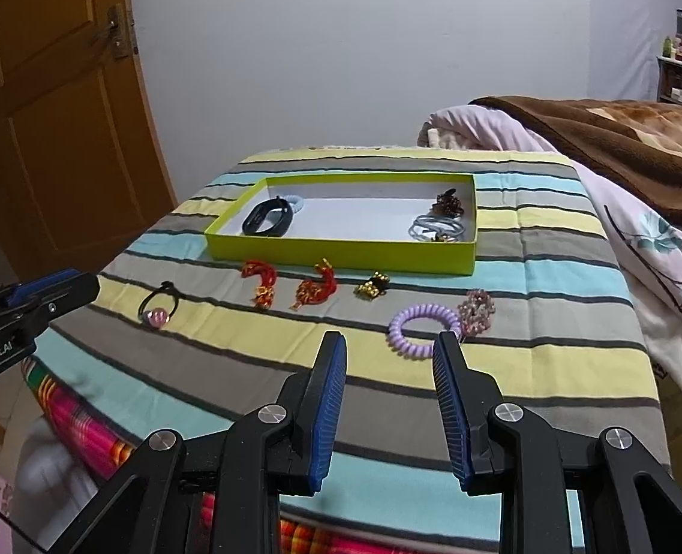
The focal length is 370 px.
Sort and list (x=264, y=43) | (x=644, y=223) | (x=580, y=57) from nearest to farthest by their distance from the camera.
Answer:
(x=644, y=223)
(x=264, y=43)
(x=580, y=57)

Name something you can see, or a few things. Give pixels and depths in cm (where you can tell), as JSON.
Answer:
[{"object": "wooden door", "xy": [60, 89]}, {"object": "beaded clip", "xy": [478, 309], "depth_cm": 27.3}, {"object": "purple coil tie", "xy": [423, 328]}, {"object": "green tray", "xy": [348, 253], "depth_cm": 33.3}]

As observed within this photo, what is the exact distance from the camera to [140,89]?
913mm

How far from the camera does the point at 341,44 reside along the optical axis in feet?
4.059

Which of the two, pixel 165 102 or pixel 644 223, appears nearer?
pixel 644 223

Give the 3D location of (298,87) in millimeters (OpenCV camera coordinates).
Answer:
(-186, -745, 1325)

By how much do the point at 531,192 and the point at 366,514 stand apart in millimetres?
402

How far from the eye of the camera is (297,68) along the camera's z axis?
4.181 feet

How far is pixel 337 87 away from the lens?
1.340 metres

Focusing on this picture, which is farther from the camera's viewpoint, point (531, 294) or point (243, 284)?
point (243, 284)

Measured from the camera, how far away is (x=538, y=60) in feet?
4.336

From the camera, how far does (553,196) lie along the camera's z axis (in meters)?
0.390

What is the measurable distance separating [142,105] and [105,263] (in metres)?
0.670

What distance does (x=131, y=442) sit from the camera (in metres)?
0.216

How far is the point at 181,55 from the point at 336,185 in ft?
3.995

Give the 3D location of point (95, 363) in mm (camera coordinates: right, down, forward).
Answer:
(-231, 83, 283)

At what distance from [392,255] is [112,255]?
4.414 ft

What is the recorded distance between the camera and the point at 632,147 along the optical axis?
0.525 m
